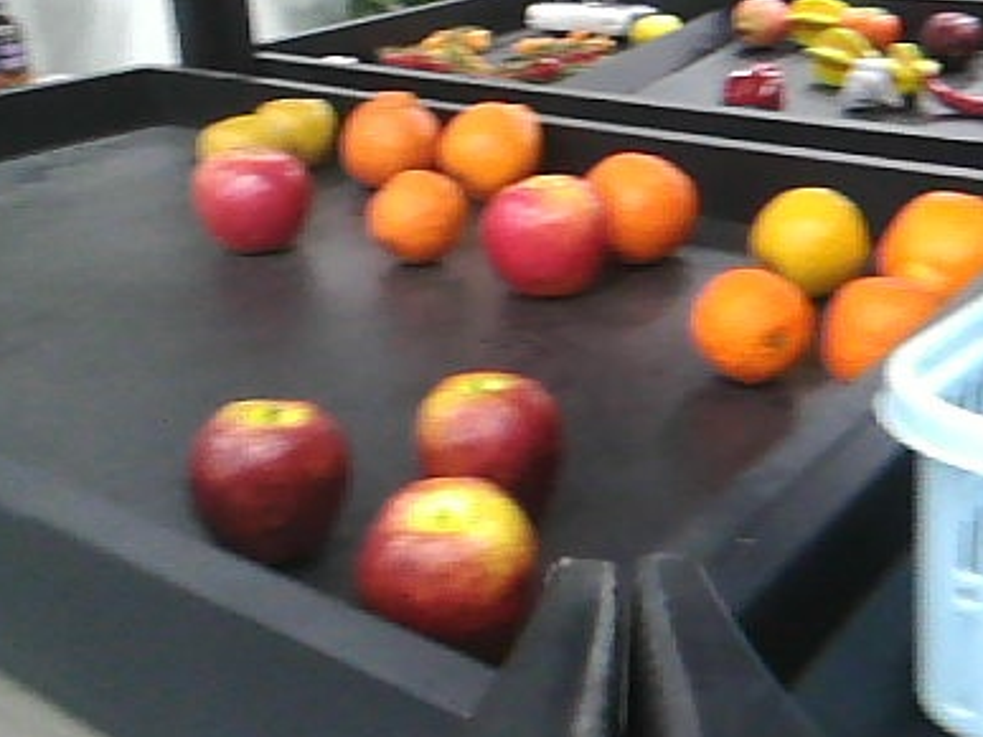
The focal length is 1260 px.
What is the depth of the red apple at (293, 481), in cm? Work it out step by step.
Real size ≈ 7.4 cm
Edges: (191, 481), (349, 481)
Size in the image = 349 - 191 = 158 px
Distance from the camera = focal length * real size / size in the image = 1260 * 7.4 / 158 = 59.0 cm
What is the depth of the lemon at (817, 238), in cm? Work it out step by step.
Real size ≈ 8.8 cm
Edges: (764, 203), (862, 268)
Size in the image = sqrt((862 - 764)^2 + (268 - 203)^2) = 118 px
Distance from the camera = focal length * real size / size in the image = 1260 * 8.8 / 118 = 94.0 cm
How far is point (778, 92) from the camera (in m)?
1.430
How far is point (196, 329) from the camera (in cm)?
93.9
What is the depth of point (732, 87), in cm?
143.3
